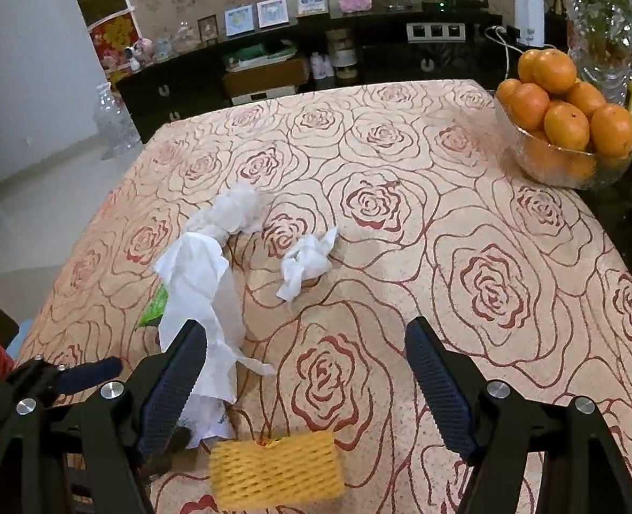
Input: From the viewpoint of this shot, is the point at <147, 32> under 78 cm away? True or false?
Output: False
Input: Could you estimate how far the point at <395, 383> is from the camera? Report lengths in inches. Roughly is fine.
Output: 8 in
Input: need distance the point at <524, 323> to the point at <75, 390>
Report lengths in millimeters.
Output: 327 mm
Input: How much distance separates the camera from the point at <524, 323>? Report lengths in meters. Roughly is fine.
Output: 0.20 m
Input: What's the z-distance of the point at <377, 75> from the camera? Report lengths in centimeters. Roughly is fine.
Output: 111 cm
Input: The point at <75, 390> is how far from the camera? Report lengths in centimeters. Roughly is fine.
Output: 17 cm
